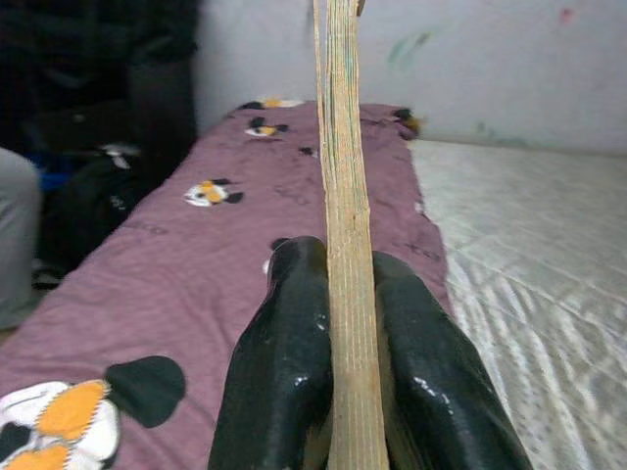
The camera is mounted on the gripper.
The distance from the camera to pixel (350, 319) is 0.071 m.
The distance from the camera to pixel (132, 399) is 0.452 m.
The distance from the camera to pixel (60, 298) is 0.602 m.
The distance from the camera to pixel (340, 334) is 0.070 m.
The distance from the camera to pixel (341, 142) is 0.096 m.
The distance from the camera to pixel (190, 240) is 0.745 m.
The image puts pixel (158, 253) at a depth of 0.709 m.
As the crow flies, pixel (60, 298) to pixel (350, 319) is 0.668 m.
